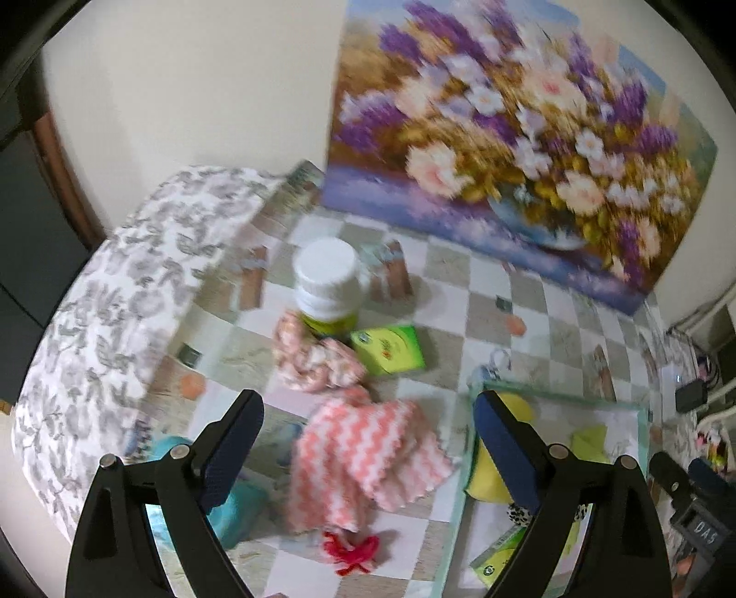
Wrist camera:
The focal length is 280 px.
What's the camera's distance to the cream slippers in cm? cream slippers not found
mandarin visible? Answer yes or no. no
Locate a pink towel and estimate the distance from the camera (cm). (368,456), 19.9 centimeters
